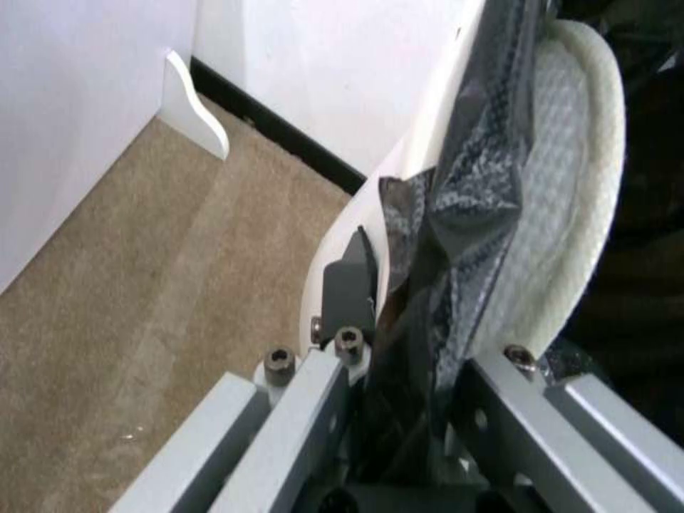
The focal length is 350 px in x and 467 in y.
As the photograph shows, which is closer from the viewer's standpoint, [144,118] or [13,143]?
[13,143]

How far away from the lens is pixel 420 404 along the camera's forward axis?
0.279ft

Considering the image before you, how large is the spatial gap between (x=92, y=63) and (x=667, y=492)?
53.0 centimetres

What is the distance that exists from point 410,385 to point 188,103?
660 mm

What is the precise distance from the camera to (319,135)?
2.480 ft

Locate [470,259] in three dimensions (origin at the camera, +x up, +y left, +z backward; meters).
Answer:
(-0.001, -0.030, -0.081)

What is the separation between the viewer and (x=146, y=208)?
1.829ft

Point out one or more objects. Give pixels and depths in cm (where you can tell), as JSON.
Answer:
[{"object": "black liner", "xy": [462, 235], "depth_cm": 8.2}, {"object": "white slipper", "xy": [569, 199]}]

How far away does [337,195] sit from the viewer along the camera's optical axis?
2.609ft

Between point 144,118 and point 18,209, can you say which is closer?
point 18,209

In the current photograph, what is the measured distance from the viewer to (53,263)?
0.455m

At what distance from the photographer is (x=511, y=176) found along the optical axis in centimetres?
8.0

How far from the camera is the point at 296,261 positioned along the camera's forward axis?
0.657 m

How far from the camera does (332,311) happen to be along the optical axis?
110mm

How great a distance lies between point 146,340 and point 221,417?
1.536ft

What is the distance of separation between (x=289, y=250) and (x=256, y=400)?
58.7 cm

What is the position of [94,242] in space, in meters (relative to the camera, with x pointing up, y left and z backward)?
(0.012, 0.356, -0.494)

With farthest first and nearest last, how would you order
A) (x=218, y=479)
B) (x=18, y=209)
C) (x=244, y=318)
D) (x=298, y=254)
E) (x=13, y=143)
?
(x=298, y=254)
(x=244, y=318)
(x=18, y=209)
(x=13, y=143)
(x=218, y=479)
